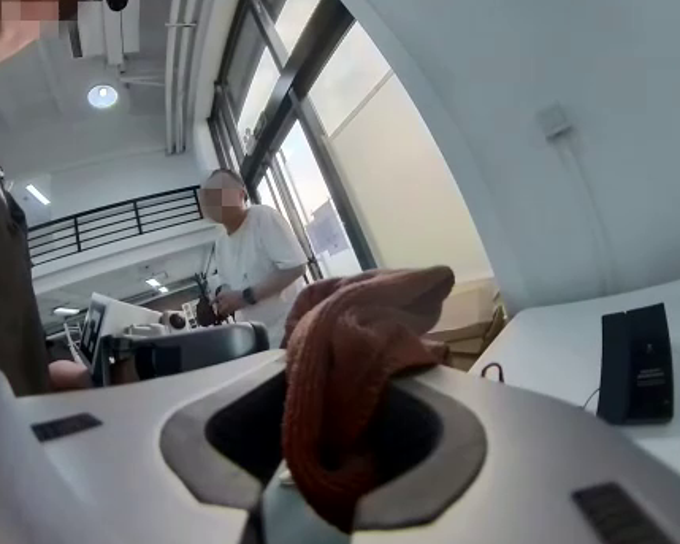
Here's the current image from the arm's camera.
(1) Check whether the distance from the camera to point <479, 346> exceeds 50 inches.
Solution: No
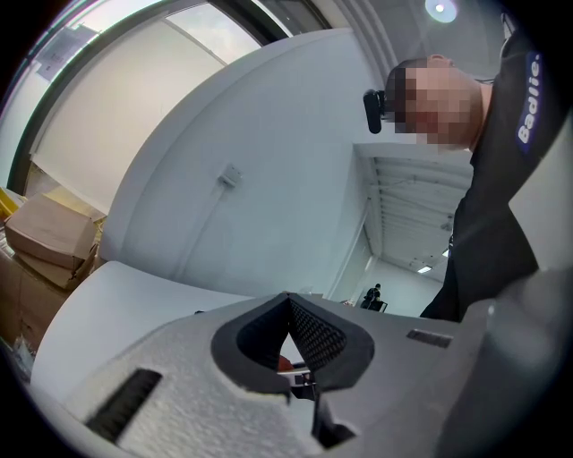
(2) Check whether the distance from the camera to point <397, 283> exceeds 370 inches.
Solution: No
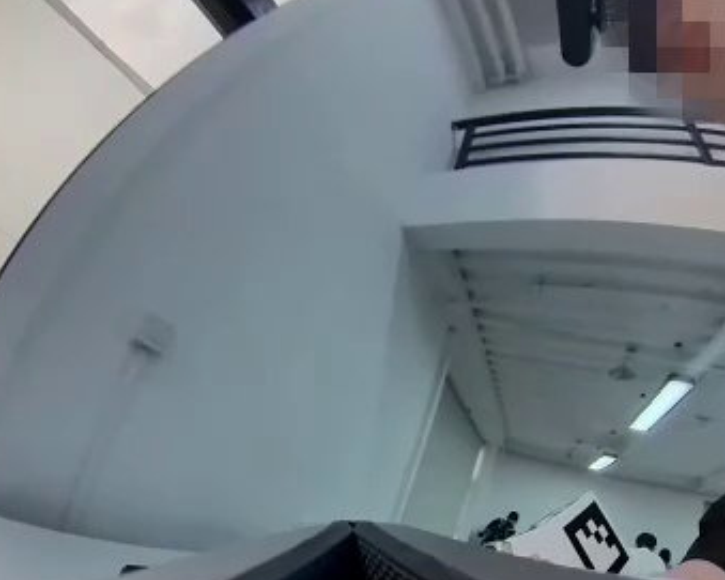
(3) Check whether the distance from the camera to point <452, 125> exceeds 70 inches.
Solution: Yes
